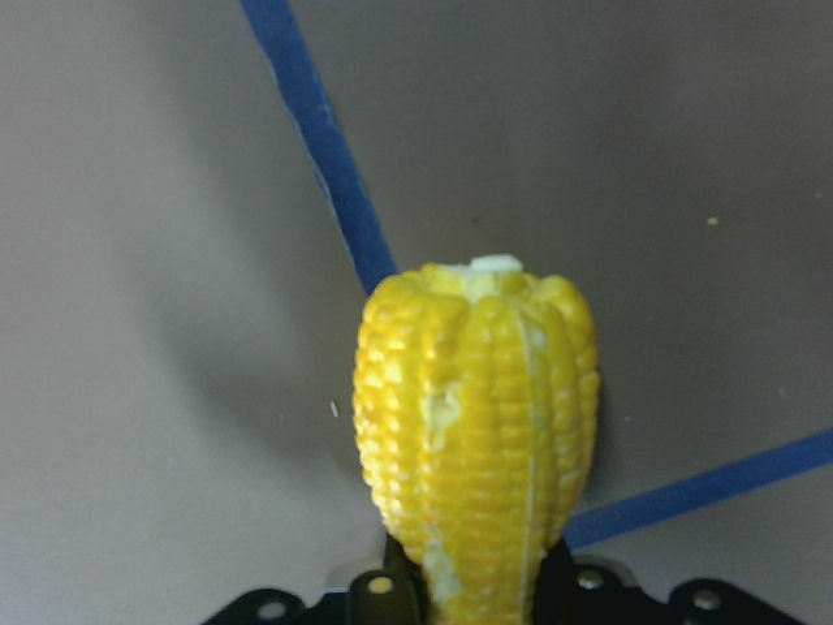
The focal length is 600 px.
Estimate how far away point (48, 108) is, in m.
0.145
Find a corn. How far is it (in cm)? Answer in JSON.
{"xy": [475, 378], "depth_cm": 10.5}
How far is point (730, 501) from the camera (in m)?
0.166
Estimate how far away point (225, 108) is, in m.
0.144
